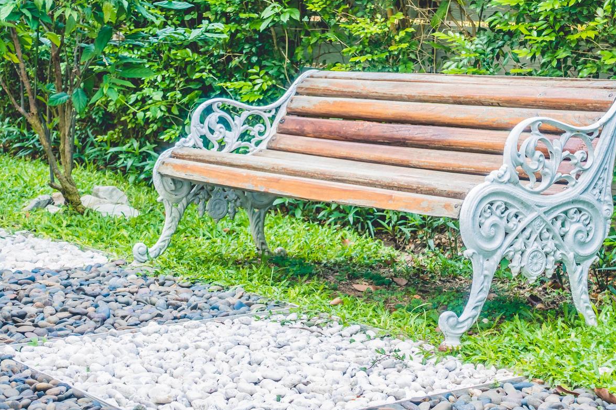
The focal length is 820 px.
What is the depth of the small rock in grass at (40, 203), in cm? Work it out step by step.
Edge pixels: (23, 207), (53, 201)
Real size ≈ 23.0 cm
Size in the image = √((53 − 23)² + (207 − 201)²) = 31 px
Distance from the camera = focal length × real size ÷ size in the image = 820 × 23.0 ÷ 31 = 608.4 cm
